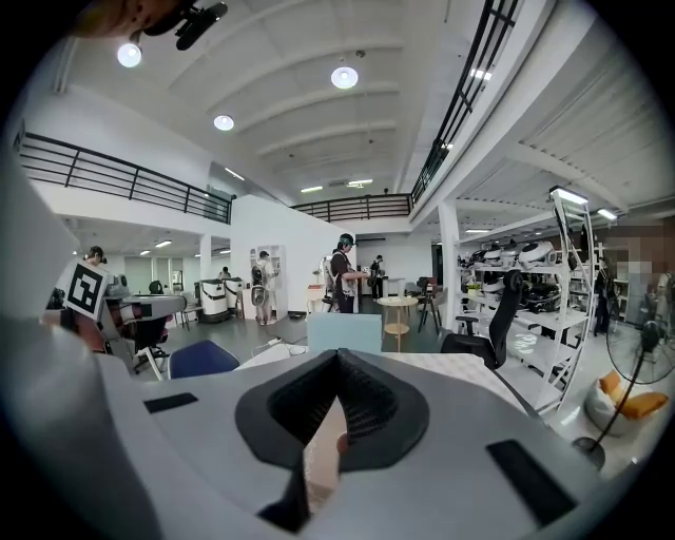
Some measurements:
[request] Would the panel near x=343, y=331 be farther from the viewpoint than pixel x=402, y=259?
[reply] nope
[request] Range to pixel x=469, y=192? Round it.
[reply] Roughly 2.43 meters.
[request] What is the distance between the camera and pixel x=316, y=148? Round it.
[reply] It's about 5.32 meters away.
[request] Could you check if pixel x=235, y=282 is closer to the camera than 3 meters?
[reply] nope
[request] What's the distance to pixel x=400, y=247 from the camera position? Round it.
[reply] Somewhere near 5.68 meters.
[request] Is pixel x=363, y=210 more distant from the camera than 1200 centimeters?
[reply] nope
